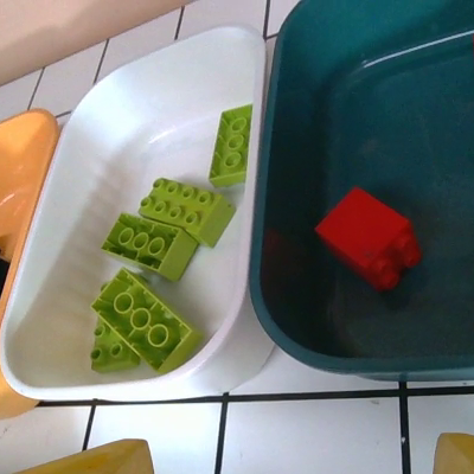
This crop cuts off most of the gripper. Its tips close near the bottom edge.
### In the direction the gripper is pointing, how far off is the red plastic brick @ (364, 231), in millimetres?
153 millimetres along the approach axis.

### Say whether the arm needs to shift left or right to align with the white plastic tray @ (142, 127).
That's left.

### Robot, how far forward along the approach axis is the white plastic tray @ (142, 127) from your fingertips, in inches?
Roughly 12.7 inches ahead of the tips.

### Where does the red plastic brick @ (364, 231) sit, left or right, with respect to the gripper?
I'd say right.

